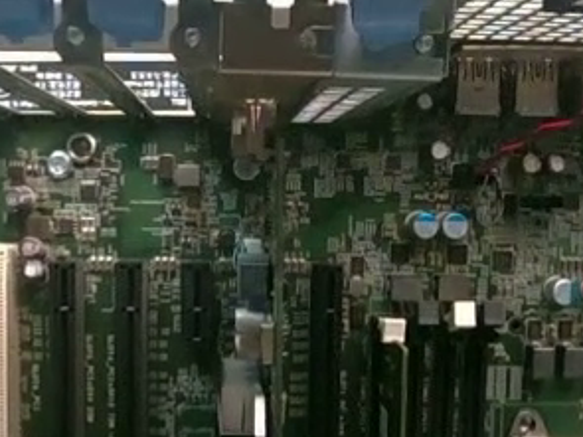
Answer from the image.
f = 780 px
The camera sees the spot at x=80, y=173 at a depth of 242 millimeters.
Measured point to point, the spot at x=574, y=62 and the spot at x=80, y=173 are 152 millimeters apart.
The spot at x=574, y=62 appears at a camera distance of 231 millimeters.
